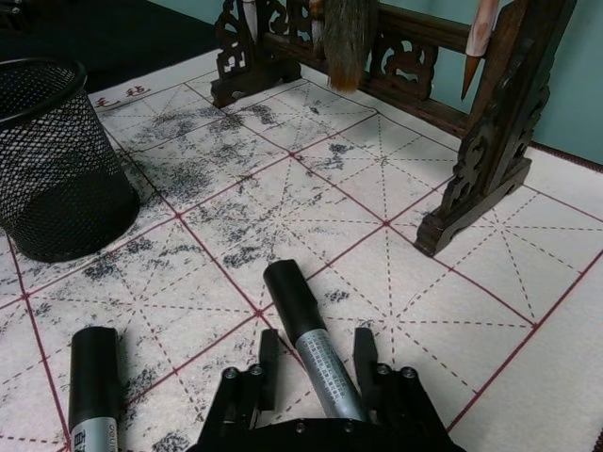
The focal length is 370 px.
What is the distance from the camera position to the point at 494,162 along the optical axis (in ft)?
0.675

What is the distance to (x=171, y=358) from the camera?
0.187 m

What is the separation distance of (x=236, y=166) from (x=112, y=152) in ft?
0.291

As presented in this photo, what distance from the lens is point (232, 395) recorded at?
0.130m

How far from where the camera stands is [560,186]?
255 millimetres

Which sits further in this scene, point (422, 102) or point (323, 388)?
point (422, 102)

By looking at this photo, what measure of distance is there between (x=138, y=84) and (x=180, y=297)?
0.310m

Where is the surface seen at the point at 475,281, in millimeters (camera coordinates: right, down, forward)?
(99, 31, 207)

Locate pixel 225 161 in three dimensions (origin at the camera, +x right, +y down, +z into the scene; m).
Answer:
(-0.059, -0.052, 0.300)

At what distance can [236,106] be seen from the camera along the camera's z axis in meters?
0.367

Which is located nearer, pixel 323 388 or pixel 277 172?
pixel 323 388

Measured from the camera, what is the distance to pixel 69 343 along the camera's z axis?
196 millimetres

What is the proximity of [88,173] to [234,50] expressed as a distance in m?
0.198

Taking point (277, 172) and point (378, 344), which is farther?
point (277, 172)

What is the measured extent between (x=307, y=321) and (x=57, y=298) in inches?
5.97

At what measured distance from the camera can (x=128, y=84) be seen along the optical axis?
42.1 cm

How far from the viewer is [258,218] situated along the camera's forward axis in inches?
9.97

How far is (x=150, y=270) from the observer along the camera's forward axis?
228 millimetres

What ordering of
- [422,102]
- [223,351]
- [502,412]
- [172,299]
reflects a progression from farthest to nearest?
[422,102] > [172,299] > [223,351] > [502,412]

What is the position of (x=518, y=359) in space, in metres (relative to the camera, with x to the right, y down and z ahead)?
(0.104, 0.063, 0.174)

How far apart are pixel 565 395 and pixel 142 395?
0.192 m

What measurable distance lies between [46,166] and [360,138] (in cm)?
22.3

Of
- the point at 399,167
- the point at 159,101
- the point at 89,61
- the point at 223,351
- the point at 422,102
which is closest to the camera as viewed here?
the point at 223,351
